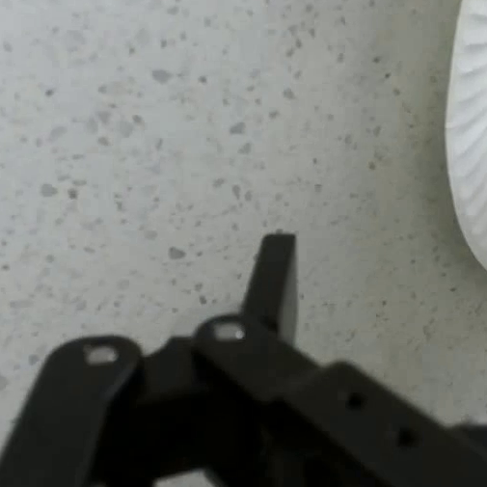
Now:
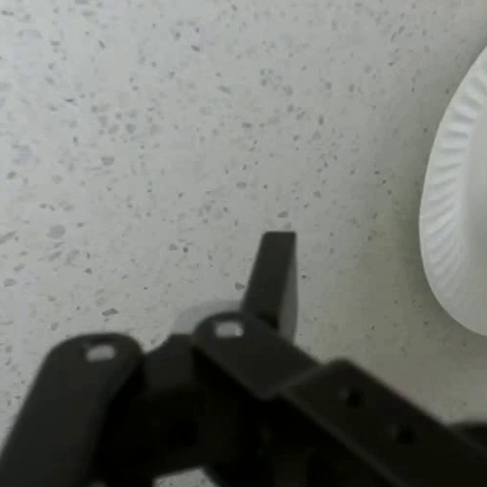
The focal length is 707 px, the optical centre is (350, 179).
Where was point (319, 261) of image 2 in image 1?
[305, 206]
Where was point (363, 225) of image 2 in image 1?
[364, 146]
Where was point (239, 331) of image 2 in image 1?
on the gripper
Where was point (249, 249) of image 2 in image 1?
[194, 190]
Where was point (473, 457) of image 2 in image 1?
on the gripper
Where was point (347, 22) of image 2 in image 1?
out of view
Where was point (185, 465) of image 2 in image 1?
on the gripper
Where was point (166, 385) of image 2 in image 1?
on the gripper
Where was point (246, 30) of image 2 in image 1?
out of view
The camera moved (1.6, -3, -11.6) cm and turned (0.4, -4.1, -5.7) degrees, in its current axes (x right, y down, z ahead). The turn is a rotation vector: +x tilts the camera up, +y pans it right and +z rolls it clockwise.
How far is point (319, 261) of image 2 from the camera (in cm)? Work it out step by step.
Same point in image 1: (305, 206)
Lens distortion: small
With the camera's turn undone = (305, 206) rotated by (-0.4, 4.1, 5.7) degrees = (353, 209)
Disparity in y = 209 − 261 = -52 px
Pixels from centre = 209 − 179 = 30 px
Depth = (focal length × move down − pixels from centre × move ahead) ÷ disparity = (707 × (-3) − 30 × (-11.6)) ÷ (-52) = (-2121 − (-348)) ÷ (-52) = -1773 ÷ (-52) = 34.1 cm
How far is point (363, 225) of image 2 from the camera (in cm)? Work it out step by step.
Same point in image 1: (364, 146)
Lens distortion: small
With the camera's turn undone = (364, 146) rotated by (-0.4, 4.1, 5.7) degrees = (418, 155)
Disparity in y = 155 − 225 = -70 px
Pixels from centre = 155 − 179 = -24 px
Depth = (focal length × move down − pixels from centre × move ahead) ÷ disparity = (707 × (-3) − (-24) × (-11.6)) ÷ (-70) = (-2121 − 278.4) ÷ (-70) = -2399.4 ÷ (-70) = 34.3 cm
